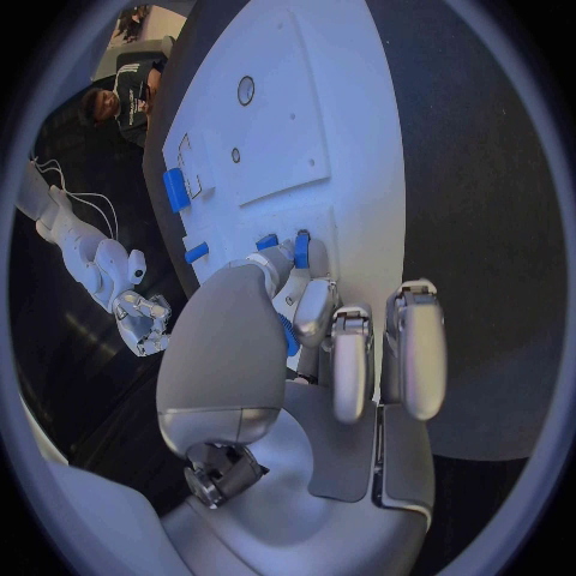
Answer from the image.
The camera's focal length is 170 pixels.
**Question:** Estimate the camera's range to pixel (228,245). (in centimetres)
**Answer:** 21.4 cm

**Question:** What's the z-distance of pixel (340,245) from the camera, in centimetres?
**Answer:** 12.1 cm

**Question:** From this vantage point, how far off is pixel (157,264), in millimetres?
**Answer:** 717 mm

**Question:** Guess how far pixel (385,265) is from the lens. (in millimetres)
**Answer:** 106 mm

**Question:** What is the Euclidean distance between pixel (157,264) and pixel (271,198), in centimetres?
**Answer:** 91.1 cm

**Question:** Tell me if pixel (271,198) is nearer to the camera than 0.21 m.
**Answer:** Yes

